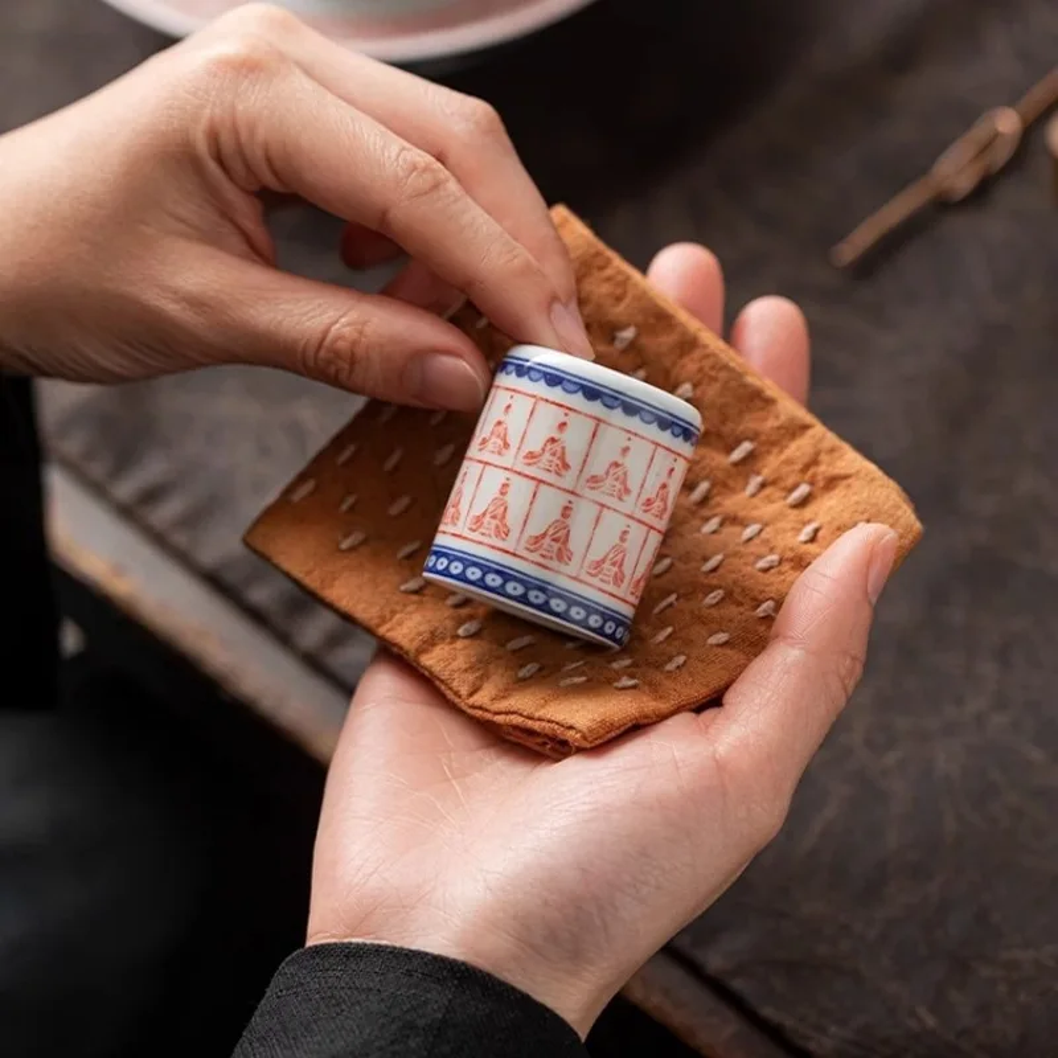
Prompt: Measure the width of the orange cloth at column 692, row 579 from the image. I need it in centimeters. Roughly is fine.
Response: 11 cm.

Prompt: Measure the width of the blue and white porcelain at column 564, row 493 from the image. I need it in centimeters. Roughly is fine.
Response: 4 cm.

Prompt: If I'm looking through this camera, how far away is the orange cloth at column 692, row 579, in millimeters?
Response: 402 mm.

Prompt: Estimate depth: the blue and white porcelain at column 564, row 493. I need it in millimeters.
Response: 373 mm.

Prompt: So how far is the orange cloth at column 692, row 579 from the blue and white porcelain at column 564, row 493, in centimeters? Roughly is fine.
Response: 4 cm.

